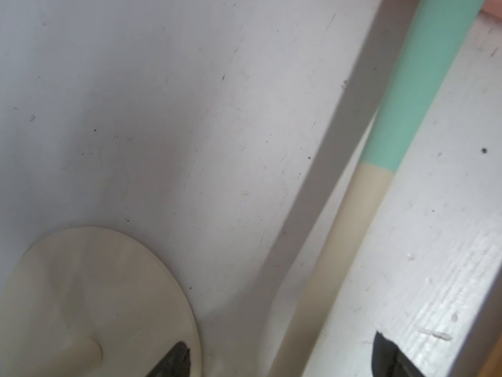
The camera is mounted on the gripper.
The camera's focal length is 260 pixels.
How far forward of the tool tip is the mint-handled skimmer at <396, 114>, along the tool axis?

Only counting the approach direction, the mint-handled skimmer at <396, 114> is forward of the fingertip plane by 34 millimetres.

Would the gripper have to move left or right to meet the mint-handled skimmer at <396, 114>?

Horizontally, the mint-handled skimmer at <396, 114> is offset from the gripper to the right.

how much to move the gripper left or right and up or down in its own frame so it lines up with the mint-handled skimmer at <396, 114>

In the end effector's frame, pointing the fingers straight at the mint-handled skimmer at <396, 114> calls for a shift of 42 millimetres to the right and 74 millimetres up.

